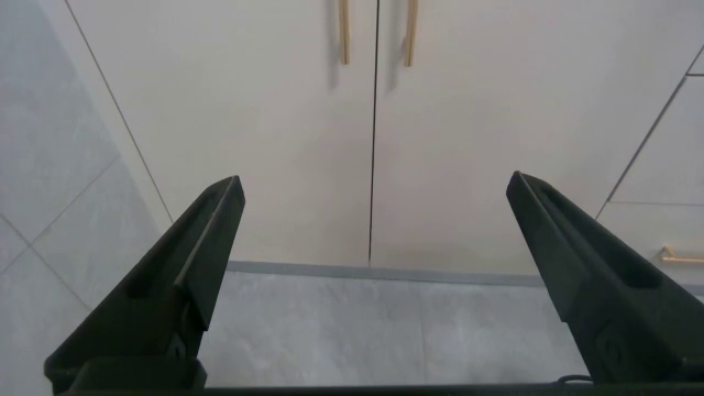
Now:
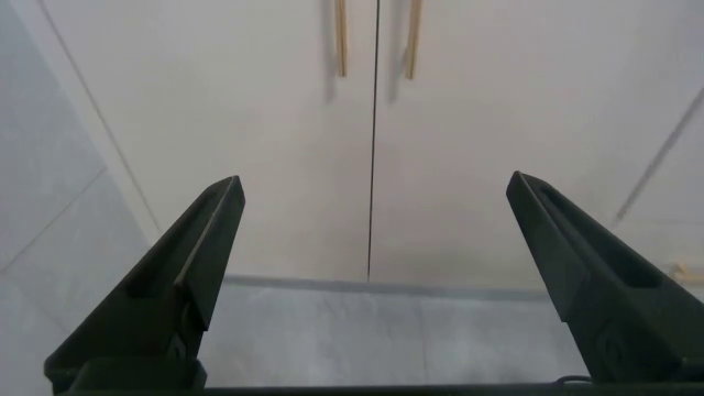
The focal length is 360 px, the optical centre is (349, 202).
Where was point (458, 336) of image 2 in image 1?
[456, 319]
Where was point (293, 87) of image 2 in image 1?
[298, 75]
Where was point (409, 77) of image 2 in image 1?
[408, 64]
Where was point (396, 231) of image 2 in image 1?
[396, 216]
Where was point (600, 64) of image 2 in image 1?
[586, 51]
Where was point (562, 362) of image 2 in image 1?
[557, 343]
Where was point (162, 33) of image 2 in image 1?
[175, 24]
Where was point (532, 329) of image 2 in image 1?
[528, 313]
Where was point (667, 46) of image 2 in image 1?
[648, 34]
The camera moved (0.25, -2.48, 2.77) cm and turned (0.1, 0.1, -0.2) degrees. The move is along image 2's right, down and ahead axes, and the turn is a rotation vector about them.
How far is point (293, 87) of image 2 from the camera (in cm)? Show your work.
In image 1: (298, 75)
Lens distortion: small
Corrected for the turn = (298, 75) rotated by (-0.1, -0.1, 0.2) degrees = (298, 75)
Disparity in y = 75 - 87 = -12 px
Pixels from centre = 75 - 202 = -127 px
Depth = (focal length × move down - pixels from centre × move ahead) / disparity = (360 × (-2.48) - (-127) × 2.77) / (-12) = (-892.8 - (-351.79)) / (-12) = -541.01 / (-12) = 45.1 cm
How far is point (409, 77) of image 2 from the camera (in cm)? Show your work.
In image 1: (408, 64)
Lens distortion: small
Corrected for the turn = (408, 64) rotated by (-0.1, -0.1, 0.2) degrees = (408, 65)
Disparity in y = 65 - 77 = -12 px
Pixels from centre = 65 - 202 = -137 px
Depth = (focal length × move down - pixels from centre × move ahead) / disparity = (360 × (-2.48) - (-137) × 2.77) / (-12) = (-892.8 - (-379.49)) / (-12) = -513.31 / (-12) = 42.8 cm
